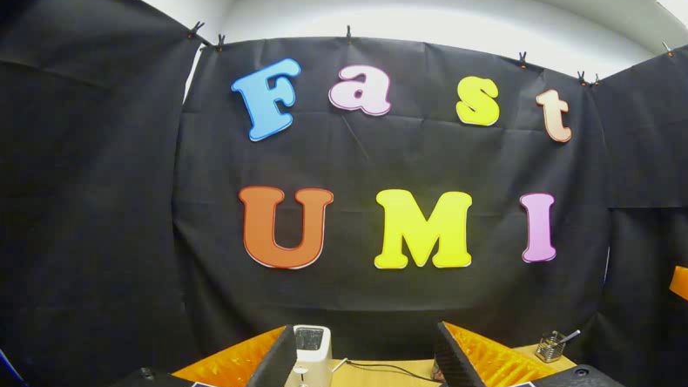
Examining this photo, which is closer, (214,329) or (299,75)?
(214,329)

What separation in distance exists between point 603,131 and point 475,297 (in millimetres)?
1023

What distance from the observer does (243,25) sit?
1.069 m

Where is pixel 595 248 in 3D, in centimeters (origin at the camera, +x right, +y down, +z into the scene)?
(100.8, 23.8, 76.4)

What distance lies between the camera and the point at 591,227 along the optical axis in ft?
2.553

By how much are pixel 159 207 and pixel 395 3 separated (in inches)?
56.26

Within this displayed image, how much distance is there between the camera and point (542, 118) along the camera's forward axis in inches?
35.18

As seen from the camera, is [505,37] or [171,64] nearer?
[171,64]

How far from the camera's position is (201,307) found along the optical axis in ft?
2.667

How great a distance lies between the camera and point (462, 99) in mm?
929

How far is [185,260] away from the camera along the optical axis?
2.721ft

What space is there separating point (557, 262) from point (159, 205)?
144.3 cm

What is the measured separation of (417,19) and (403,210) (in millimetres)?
1020

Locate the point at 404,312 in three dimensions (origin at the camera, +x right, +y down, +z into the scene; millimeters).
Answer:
(194, 446, 829)

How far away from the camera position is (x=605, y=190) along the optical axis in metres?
0.791

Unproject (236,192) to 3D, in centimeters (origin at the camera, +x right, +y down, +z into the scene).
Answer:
(-36.3, -0.9, 89.1)

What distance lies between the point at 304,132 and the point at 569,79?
4.079 ft

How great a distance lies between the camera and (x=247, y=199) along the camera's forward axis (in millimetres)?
887

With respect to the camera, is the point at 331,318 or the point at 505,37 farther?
the point at 505,37

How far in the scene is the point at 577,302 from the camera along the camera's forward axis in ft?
2.393

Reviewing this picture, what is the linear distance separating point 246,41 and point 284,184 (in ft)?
2.429
